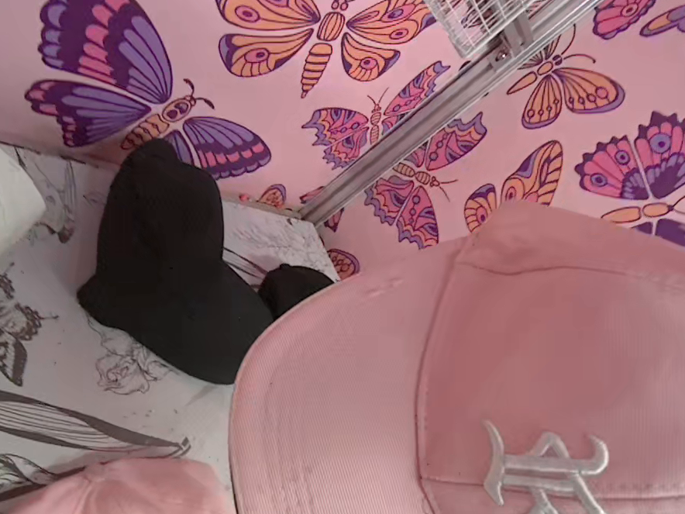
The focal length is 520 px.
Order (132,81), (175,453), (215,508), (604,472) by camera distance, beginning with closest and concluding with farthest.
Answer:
(604,472)
(215,508)
(175,453)
(132,81)

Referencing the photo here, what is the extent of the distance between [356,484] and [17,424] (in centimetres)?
23.7

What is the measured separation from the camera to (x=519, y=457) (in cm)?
19.3

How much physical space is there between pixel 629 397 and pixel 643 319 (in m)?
0.027

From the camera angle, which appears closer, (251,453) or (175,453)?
(251,453)

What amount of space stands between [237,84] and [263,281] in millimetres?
208

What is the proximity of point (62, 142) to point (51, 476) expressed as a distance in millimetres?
319

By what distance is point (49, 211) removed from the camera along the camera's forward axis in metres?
0.426

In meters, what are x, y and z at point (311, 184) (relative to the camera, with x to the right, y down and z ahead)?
(-0.056, -0.108, 0.870)

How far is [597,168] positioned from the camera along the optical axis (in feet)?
2.474

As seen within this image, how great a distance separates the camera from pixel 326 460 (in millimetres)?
205

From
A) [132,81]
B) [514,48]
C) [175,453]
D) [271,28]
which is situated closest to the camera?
[175,453]

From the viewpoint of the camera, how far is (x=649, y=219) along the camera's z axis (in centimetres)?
72.2

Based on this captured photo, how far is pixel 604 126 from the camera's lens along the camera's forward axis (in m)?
0.755

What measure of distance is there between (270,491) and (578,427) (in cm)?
11.8

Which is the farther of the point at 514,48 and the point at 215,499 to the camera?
the point at 514,48

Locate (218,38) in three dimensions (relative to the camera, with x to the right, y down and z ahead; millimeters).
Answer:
(-122, -194, 519)

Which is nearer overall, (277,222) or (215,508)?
(215,508)

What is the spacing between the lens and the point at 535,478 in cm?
19.0

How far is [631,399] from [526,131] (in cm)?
66.7

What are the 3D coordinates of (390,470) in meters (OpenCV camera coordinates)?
(0.019, 0.082, 0.208)

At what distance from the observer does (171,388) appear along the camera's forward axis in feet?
1.408

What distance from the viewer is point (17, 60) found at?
41.9 cm
